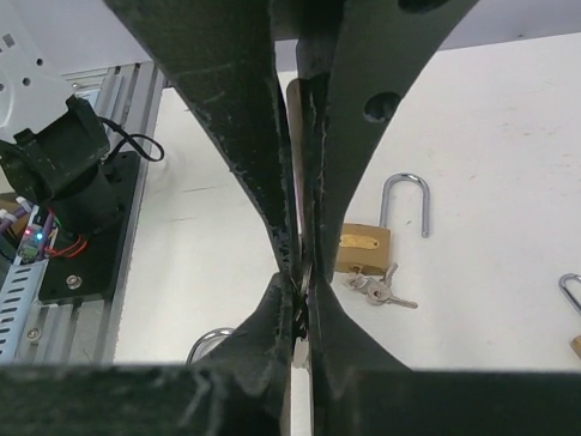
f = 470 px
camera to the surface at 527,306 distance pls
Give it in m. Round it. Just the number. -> 0.37
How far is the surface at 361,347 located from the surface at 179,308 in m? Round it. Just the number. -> 0.35
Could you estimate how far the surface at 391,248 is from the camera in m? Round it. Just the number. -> 0.43
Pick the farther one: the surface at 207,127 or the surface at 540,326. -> surface at 540,326
